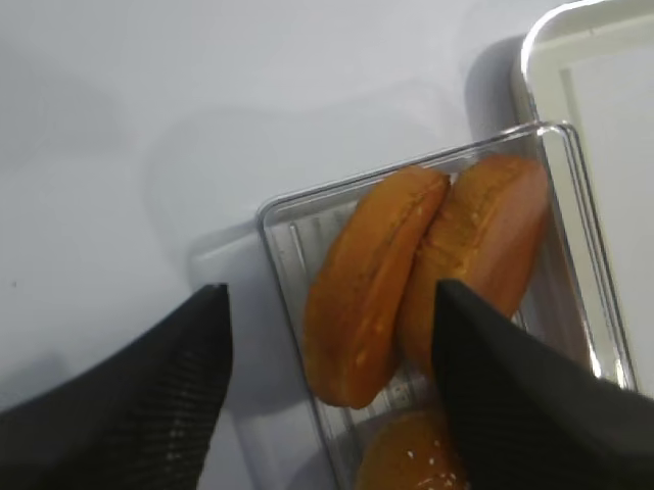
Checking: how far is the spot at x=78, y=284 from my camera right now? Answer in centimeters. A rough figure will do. approximately 22 cm
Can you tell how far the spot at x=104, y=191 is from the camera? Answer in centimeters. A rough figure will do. approximately 22 cm
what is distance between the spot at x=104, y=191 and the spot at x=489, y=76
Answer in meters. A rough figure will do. approximately 0.19 m
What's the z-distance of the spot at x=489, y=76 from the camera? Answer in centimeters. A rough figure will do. approximately 25 cm
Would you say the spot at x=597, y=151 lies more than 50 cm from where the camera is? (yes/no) no
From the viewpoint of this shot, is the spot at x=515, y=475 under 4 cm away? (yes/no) no
